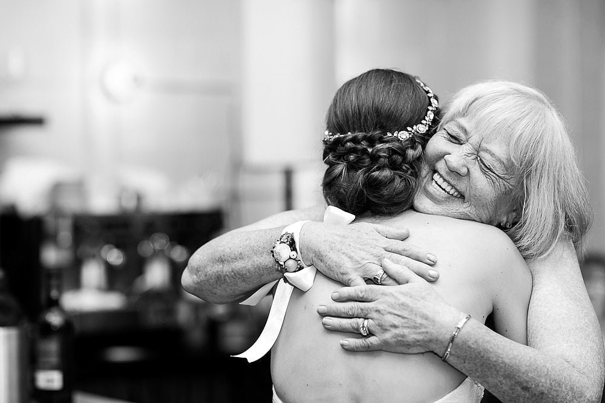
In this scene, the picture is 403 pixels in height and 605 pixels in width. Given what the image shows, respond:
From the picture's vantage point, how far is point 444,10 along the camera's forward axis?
430 centimetres

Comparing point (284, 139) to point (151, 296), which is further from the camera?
point (151, 296)

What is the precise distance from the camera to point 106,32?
6.20 m

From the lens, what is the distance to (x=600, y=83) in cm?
411

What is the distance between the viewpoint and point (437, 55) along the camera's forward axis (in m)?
4.29

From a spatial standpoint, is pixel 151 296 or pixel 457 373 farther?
pixel 151 296

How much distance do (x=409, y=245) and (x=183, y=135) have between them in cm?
509

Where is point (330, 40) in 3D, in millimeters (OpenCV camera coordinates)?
(143, -818, 3682)

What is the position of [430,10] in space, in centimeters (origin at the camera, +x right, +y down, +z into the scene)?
(76, -114, 432)

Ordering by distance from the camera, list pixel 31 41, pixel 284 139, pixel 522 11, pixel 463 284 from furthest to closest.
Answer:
1. pixel 31 41
2. pixel 522 11
3. pixel 284 139
4. pixel 463 284

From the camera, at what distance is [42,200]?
221 inches

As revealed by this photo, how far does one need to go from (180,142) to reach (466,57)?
2898 millimetres

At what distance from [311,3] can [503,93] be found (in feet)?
7.32

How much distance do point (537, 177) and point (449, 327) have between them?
1.32 ft

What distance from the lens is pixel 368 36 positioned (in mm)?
4242

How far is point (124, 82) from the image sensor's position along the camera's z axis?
6207 millimetres

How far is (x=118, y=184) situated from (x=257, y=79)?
10.1ft

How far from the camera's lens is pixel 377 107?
1.47 metres

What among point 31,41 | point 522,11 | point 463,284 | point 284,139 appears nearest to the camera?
point 463,284

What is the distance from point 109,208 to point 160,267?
1.45m

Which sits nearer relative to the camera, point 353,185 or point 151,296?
point 353,185

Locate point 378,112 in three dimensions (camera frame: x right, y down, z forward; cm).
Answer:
(15, -18, 147)

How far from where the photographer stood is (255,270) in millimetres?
1600
